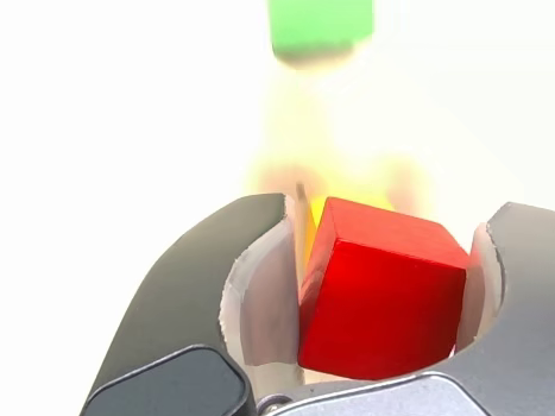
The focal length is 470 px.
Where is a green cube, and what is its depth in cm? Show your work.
Pixel: (320, 5)
Opposite edges: (268, 10), (372, 6)
Apparent span = sqrt((372 - 268)**2 + (10 - 6)**2) = 104 px
True span ~ 3.9 cm
Distance from the camera = focal length * true span / apparent span = 470 * 3.9 / 104 = 17.6 cm
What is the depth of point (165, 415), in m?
0.065
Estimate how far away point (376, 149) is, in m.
0.232
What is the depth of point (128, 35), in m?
0.208
